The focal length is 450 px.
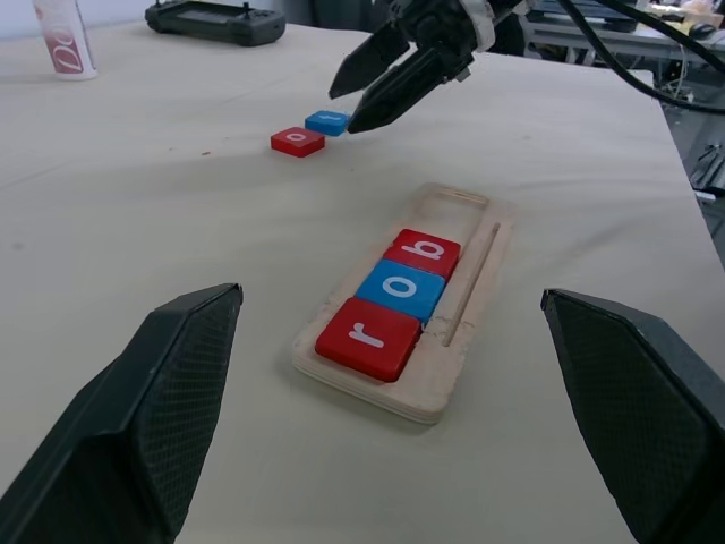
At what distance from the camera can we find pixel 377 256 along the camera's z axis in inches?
9.07

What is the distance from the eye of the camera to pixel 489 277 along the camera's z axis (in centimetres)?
22.5

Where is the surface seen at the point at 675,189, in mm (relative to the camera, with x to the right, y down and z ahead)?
(243, -66, 343)

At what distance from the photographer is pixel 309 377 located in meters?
0.176

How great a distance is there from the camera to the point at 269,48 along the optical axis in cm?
65.7

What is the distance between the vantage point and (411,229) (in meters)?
0.260

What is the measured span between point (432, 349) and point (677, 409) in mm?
118

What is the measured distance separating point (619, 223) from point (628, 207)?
0.098 ft

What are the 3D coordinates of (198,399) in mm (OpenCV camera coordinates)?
(-28, 21, 75)

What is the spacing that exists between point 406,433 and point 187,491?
0.100 m

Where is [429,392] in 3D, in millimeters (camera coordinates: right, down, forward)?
(24, 43, 162)

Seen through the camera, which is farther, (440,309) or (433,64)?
(433,64)

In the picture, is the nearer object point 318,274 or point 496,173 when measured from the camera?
point 318,274

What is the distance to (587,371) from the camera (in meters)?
0.085

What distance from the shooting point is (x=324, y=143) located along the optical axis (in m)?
0.357

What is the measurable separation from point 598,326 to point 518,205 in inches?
9.24

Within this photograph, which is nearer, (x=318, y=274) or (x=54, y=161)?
(x=318, y=274)

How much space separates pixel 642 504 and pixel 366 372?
0.107 meters

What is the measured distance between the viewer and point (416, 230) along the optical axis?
25.9 centimetres

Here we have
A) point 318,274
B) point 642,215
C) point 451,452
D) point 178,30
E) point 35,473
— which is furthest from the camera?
point 178,30

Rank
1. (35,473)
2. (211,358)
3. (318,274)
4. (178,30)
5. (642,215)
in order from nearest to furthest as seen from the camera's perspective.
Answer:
(35,473), (211,358), (318,274), (642,215), (178,30)

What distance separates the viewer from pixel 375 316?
0.609 ft

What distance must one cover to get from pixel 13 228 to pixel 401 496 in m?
0.253
